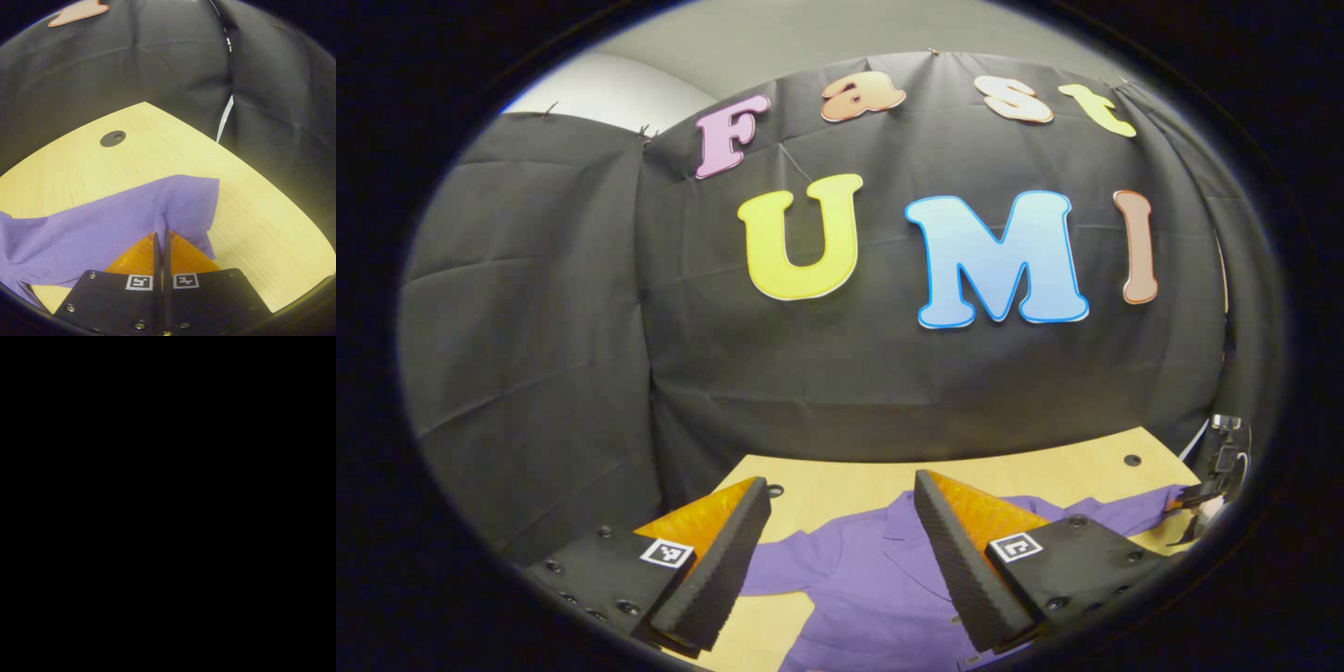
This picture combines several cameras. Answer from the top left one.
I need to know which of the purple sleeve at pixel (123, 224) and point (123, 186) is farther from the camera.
Point (123, 186)

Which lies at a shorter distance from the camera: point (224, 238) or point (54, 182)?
Point (224, 238)

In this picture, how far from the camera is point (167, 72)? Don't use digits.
Thirty-seven centimetres

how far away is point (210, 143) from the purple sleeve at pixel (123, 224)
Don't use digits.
Twenty centimetres

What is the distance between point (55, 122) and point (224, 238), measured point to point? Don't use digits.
Forty-eight centimetres

